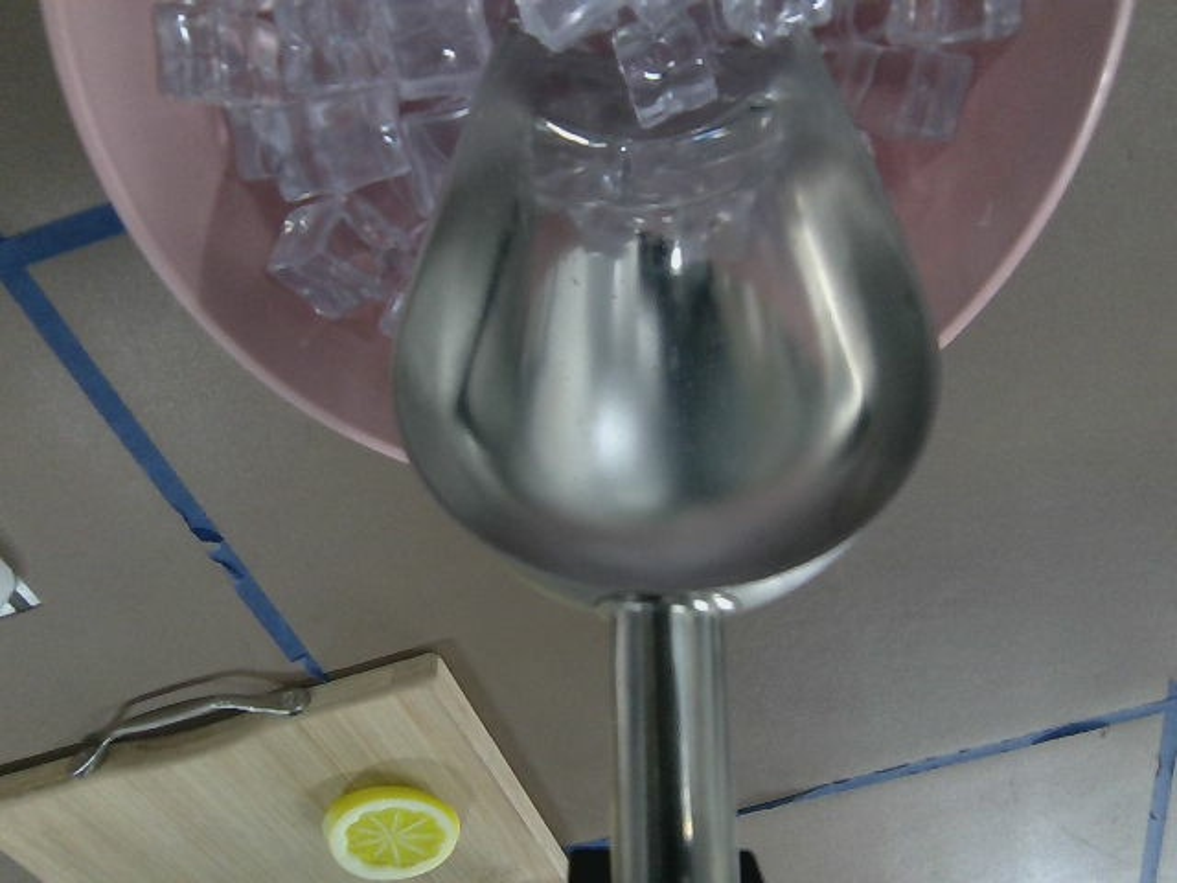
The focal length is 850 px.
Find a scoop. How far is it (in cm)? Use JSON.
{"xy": [664, 378], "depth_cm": 11.1}
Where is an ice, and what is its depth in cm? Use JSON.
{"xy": [438, 37], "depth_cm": 18.7}
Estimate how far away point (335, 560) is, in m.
0.350
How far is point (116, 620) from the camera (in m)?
0.360
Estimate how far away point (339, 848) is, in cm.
40.2
